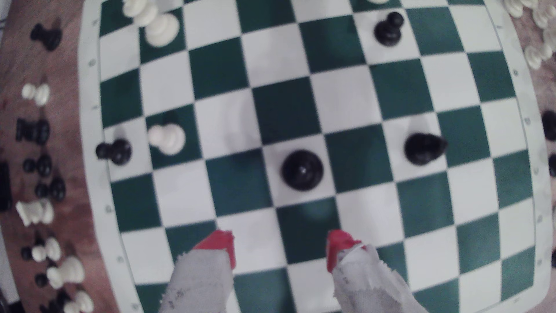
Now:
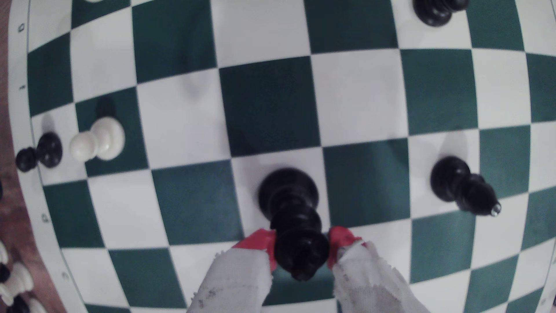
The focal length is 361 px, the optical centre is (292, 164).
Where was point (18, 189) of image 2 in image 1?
[84, 187]
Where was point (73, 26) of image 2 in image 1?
[142, 63]
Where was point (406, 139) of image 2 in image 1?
[380, 124]
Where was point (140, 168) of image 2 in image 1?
[196, 159]
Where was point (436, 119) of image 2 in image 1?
[400, 108]
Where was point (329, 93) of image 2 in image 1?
[324, 98]
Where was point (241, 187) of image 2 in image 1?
[269, 166]
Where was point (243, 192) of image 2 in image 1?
[271, 170]
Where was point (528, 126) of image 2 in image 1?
[478, 106]
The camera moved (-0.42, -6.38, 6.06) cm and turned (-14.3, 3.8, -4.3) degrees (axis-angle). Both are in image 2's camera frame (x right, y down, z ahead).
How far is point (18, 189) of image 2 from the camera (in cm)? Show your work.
Match in image 1: (84, 187)
Lens distortion: too large to triangulate
Estimated depth ≈ 15.0 cm
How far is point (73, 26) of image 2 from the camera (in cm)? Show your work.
Match in image 1: (142, 63)
Lens distortion: too large to triangulate
Estimated depth ≈ 13.1 cm
